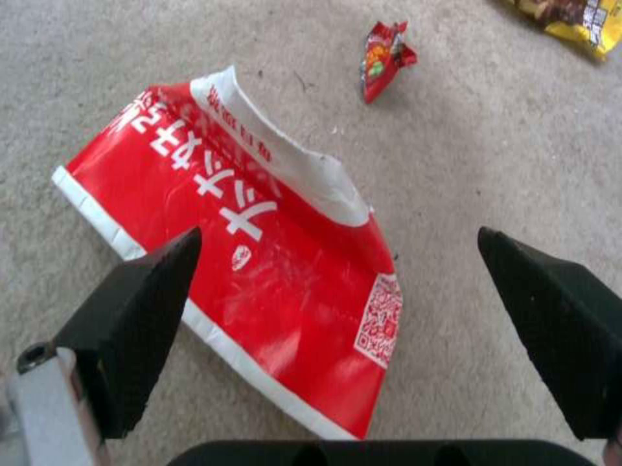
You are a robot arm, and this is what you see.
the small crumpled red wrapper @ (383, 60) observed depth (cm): 24.9
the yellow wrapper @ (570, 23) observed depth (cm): 37.1
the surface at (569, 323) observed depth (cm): 8.0
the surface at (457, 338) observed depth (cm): 19.1
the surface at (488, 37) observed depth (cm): 34.2
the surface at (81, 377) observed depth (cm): 6.8
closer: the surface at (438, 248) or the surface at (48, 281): surface at (48, 281)
